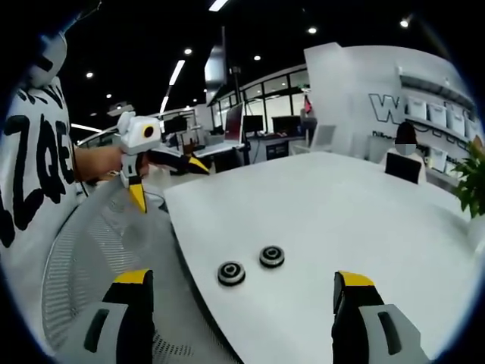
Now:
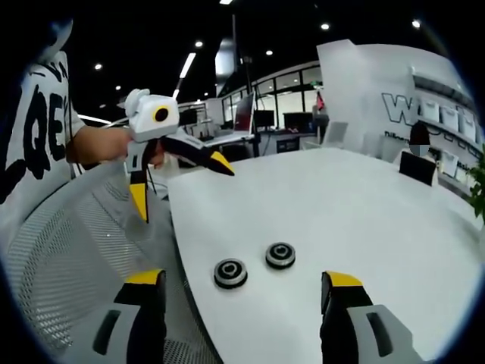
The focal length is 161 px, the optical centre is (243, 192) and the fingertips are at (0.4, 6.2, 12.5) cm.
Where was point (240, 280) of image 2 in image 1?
[239, 279]
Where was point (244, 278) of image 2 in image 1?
[242, 277]
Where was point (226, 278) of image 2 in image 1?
[228, 277]
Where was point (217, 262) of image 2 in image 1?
[219, 264]
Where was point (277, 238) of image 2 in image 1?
[268, 241]
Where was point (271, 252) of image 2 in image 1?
[264, 253]
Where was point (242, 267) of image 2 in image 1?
[241, 267]
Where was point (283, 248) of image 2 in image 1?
[274, 250]
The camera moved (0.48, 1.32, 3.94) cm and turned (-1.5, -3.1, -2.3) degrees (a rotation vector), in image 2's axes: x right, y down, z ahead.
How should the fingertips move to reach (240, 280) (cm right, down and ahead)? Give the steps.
Same point in image 1: (239, 279)
Lens distortion: too large to triangulate
Estimated depth ≈ 17.3 cm
Right of the camera ≈ -0.4 cm
Down from the camera ≈ 10.6 cm
From the fingertips = (right, down, depth) - fingertips = (-0.4, 10.6, 17.3) - (0.4, 6.2, 12.5) = (-0.8, 4.4, 4.8) cm
Between the fingers? no
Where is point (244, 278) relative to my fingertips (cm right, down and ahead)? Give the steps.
Same point in image 1: (242, 277)
Lens distortion: small
Corrected for the turn = (242, 277) rotated by (1.5, 3.1, 2.3) degrees = (247, 272)
Shift in y = 272 - 278 = -6 px, too small to triangulate
Estimated depth ≈ 17.9 cm
Right of the camera ≈ 0.1 cm
Down from the camera ≈ 10.6 cm
From the fingertips = (right, down, depth) - fingertips = (0.1, 10.6, 17.9) - (0.4, 6.2, 12.5) = (-0.3, 4.4, 5.4) cm
Between the fingers? no
